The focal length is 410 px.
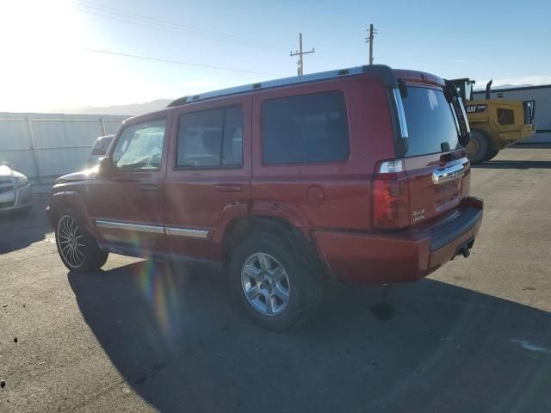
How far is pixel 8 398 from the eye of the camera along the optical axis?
276cm

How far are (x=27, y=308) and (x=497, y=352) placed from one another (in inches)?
172

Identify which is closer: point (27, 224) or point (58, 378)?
point (58, 378)

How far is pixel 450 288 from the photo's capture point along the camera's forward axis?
165 inches

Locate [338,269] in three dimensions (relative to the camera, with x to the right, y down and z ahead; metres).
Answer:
(0.47, 0.47, 3.07)

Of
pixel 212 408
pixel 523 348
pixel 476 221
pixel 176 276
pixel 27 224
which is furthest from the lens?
pixel 27 224

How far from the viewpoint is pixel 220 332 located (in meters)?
3.51

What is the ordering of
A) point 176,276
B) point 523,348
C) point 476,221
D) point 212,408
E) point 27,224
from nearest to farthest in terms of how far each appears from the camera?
point 212,408 < point 523,348 < point 476,221 < point 176,276 < point 27,224

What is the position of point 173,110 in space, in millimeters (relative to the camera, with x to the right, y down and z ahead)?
(-1020, -960, 4098)

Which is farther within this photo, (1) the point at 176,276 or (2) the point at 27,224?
(2) the point at 27,224

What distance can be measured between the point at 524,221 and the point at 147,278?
594 centimetres

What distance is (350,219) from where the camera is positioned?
2.92m

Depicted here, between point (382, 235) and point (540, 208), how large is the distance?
6.31 m

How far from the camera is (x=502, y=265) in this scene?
4.77 metres

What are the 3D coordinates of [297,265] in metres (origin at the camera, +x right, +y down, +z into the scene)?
(0.17, 0.47, 3.25)

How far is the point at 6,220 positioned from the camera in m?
9.20

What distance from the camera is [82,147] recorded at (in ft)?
50.4

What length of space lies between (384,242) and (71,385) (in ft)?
7.88

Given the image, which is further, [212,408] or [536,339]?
[536,339]

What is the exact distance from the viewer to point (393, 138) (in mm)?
2803

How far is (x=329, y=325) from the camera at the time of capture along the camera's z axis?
354cm

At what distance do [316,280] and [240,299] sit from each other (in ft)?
2.64

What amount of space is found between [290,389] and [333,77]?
7.24 feet
